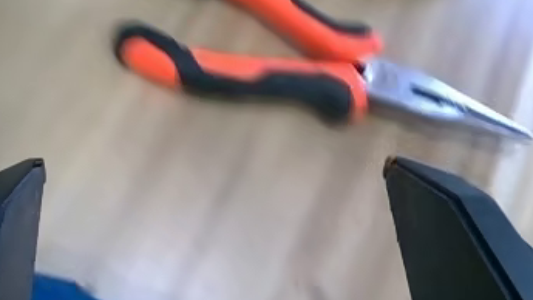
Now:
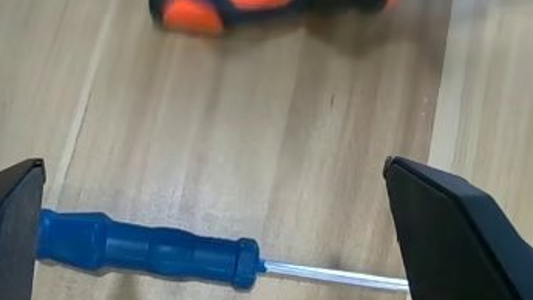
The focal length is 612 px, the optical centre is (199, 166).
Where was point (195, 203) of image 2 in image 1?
[181, 296]
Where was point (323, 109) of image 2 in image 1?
[345, 226]
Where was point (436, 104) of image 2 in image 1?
hidden
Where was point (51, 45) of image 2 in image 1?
[70, 87]
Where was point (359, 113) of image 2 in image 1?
[383, 240]
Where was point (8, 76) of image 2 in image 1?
[15, 107]
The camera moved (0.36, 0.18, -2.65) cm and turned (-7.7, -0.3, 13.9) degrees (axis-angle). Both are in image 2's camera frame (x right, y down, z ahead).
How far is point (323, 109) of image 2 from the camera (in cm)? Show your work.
In image 1: (345, 226)
Lens distortion: small
Without the rotation = (345, 226) rotated by (7.7, 0.3, -13.9) degrees = (349, 107)
Parallax in x = 349 - 323 = 26 px
Pixels from centre = 349 - 199 = 150 px
Depth = (focal length * move right - pixels from centre * move ahead) / parallax = (612 * 0.36 - 150 * (-2.65)) / 26 = (220.32 - (-397.5)) / 26 = 617.82 / 26 = 23.8 cm
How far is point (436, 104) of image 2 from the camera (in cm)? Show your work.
In image 1: hidden, so can't triangulate
Depth by eye ~ 24.5 cm
